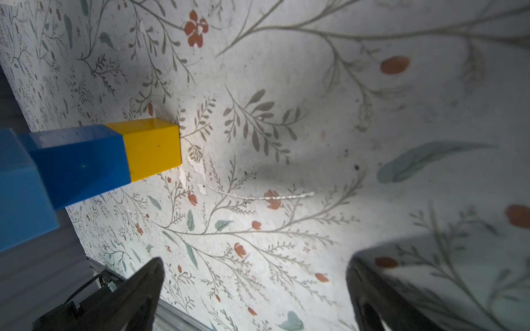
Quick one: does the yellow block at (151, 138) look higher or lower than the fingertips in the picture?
The yellow block at (151, 138) is higher in the picture.

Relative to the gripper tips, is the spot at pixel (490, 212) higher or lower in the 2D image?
In the 2D image, the spot at pixel (490, 212) appears higher than the gripper tips.

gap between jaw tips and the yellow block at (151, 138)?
The yellow block at (151, 138) is 0.106 meters away.

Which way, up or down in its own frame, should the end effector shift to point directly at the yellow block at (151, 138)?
Shift up.

